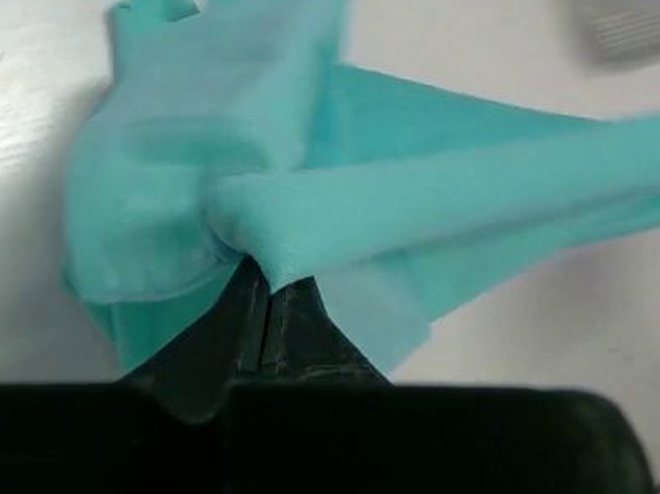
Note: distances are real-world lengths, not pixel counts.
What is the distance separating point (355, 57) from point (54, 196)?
0.199 metres

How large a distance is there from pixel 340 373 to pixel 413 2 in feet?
1.281

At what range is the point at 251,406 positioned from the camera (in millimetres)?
38

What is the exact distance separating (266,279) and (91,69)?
0.759 feet

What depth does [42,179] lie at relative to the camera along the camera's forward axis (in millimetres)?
302

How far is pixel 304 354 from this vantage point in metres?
0.091

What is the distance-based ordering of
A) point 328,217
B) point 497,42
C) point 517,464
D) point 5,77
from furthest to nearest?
point 497,42, point 5,77, point 328,217, point 517,464

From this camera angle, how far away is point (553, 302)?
1.708 feet

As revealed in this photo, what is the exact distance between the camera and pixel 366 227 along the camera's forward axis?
6.39 inches

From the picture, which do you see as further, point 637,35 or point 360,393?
point 637,35

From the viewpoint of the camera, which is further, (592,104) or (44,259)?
(592,104)

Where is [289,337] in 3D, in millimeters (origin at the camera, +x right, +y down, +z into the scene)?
(-6, 13, 97)

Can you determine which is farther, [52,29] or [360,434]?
[52,29]

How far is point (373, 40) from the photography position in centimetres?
41.0

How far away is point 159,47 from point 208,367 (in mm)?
267

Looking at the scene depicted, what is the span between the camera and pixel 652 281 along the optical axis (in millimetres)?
599

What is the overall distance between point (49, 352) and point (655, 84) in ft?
1.808

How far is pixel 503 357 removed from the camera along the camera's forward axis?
19.26 inches

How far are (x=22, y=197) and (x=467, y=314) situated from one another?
0.982 ft

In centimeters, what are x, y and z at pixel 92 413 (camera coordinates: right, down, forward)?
(-1.3, 0.9, 3.5)

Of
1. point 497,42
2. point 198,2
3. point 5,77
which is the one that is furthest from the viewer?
point 497,42

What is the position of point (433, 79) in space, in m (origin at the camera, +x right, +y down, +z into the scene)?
(0.070, -0.114, 0.440)

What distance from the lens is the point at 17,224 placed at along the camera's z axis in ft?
0.973
